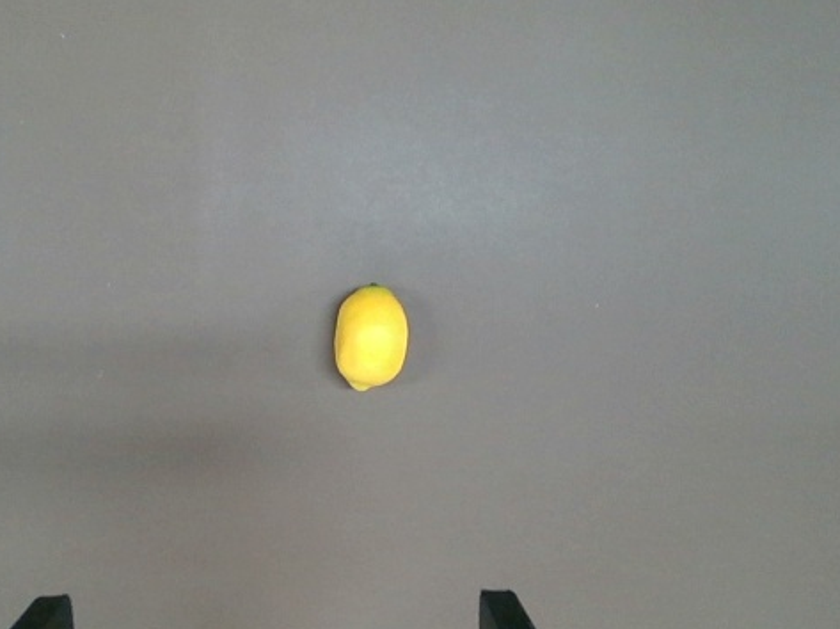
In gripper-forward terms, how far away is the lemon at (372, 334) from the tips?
about 15.8 inches
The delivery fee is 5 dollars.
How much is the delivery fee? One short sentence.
The delivery fee is 5 dollars.
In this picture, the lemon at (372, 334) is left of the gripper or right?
right
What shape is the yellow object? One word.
Oval
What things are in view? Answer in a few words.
A lemon, a grey surface, dark gripper tips
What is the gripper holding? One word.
Nothing
